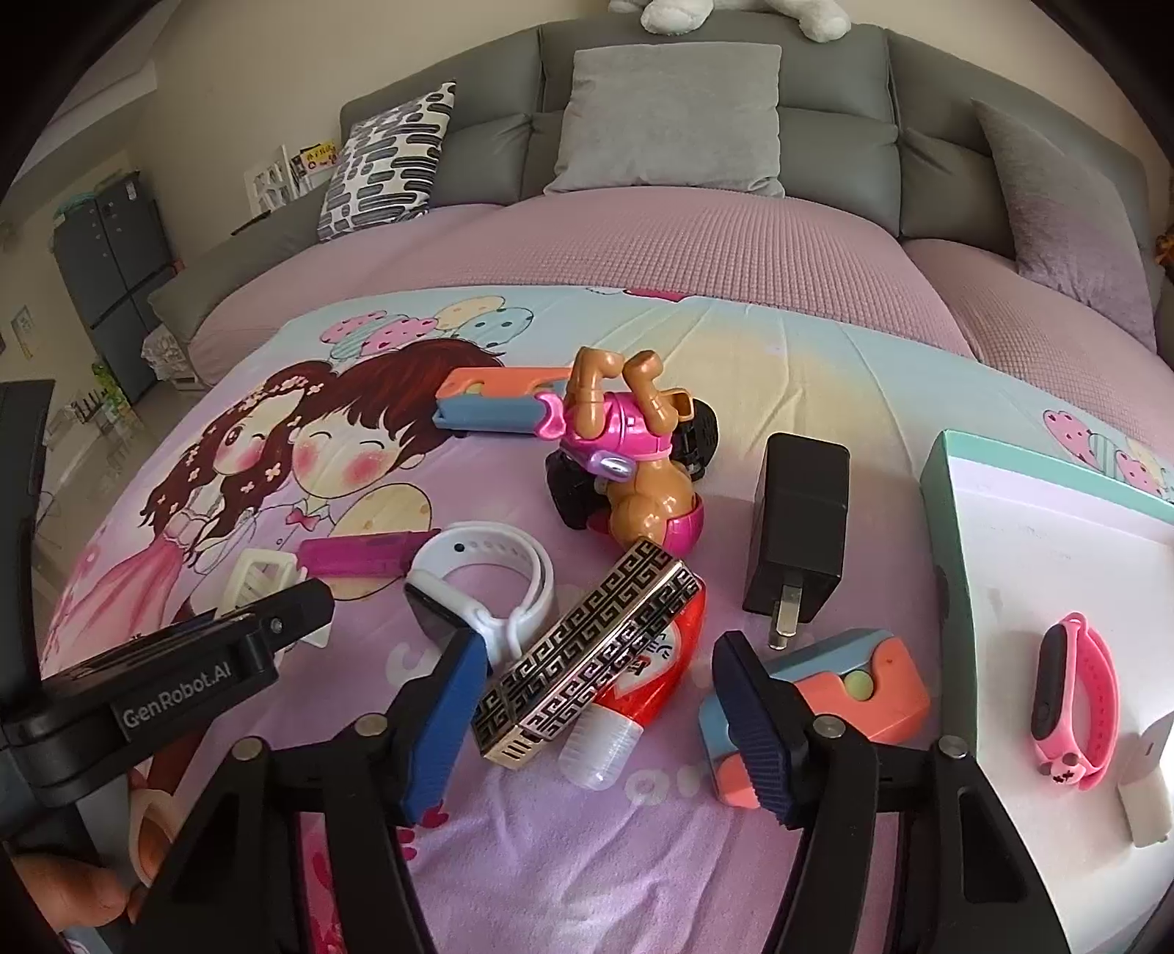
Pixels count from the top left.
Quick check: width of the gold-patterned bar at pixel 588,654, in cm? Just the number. 2.4
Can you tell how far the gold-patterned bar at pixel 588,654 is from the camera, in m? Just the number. 0.117
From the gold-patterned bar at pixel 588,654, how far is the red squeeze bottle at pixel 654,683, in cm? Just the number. 2.4
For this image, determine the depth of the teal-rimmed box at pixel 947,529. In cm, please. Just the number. 12.9
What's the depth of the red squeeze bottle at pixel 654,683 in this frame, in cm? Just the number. 12.5
